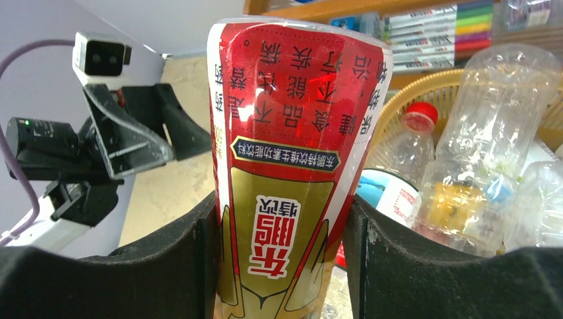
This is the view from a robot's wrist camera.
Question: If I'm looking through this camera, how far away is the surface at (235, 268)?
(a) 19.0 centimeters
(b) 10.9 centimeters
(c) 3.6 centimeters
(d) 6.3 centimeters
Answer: (b)

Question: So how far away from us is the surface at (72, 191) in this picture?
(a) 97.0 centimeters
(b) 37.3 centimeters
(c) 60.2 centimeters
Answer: (b)

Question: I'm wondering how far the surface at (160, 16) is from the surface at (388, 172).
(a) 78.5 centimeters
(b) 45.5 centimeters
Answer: (a)

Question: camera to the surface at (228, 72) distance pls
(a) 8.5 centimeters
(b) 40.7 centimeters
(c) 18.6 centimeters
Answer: (a)

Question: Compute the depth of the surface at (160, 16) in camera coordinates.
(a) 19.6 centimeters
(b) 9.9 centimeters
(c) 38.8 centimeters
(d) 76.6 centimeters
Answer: (d)

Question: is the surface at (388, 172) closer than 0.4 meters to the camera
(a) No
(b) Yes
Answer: (b)

